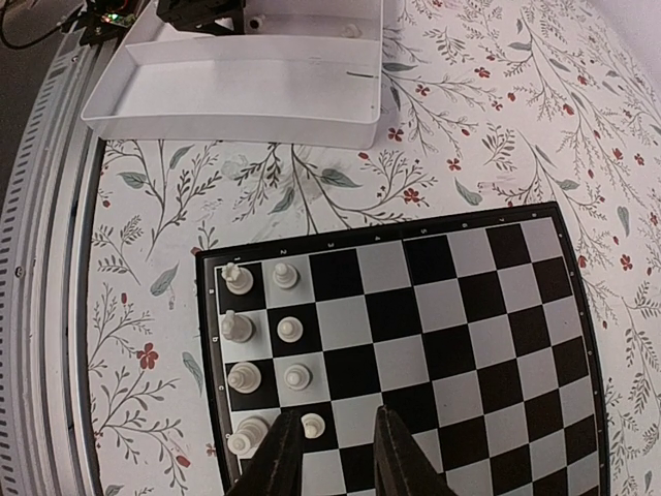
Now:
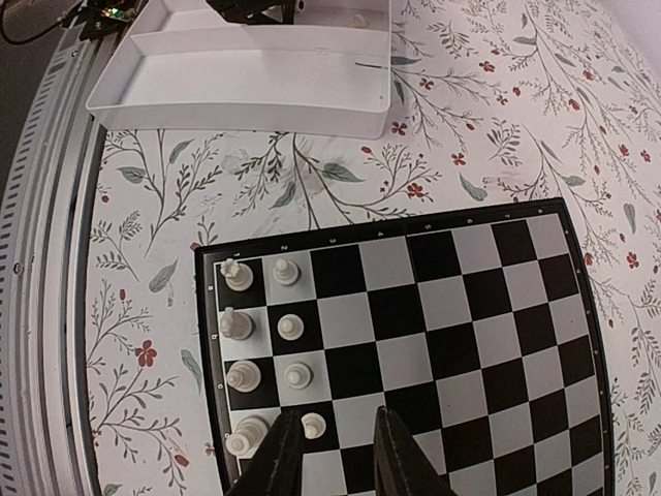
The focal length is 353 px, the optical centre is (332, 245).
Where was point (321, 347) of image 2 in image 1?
[320, 349]
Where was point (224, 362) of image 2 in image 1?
[225, 364]
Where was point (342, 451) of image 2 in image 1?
[341, 450]
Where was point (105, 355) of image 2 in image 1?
[107, 358]
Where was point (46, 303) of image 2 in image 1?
[48, 306]
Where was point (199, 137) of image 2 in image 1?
[199, 143]
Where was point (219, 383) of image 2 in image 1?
[220, 385]
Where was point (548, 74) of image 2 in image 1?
[543, 80]
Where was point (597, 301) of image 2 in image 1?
[591, 302]
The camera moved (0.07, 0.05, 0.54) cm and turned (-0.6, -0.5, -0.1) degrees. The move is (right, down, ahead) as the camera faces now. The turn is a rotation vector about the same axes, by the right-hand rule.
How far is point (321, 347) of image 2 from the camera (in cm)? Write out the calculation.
Match in image 1: (320, 349)
Lens distortion: small
Corrected for the turn = (320, 349) rotated by (0.6, 0.5, 0.1) degrees = (323, 345)
Disparity in x = 323 − 321 = 2 px, too small to triangulate
Estimated depth ≈ 20.7 cm
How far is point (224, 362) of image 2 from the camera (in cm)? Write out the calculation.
Match in image 1: (225, 364)
Lens distortion: too large to triangulate
Estimated depth ≈ 20.3 cm
